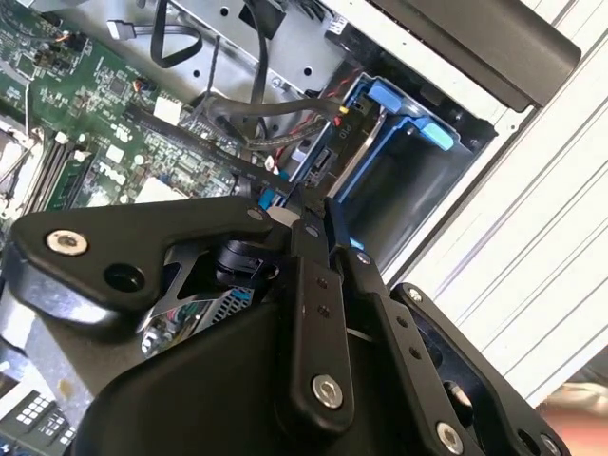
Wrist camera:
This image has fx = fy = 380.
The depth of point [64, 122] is 32.7cm.
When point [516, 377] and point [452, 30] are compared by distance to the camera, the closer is point [452, 30].
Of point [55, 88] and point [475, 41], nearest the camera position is point [475, 41].
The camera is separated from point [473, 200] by 35.1cm.
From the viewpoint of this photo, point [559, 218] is 34.8cm away.
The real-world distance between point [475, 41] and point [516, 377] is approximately 37.8cm.
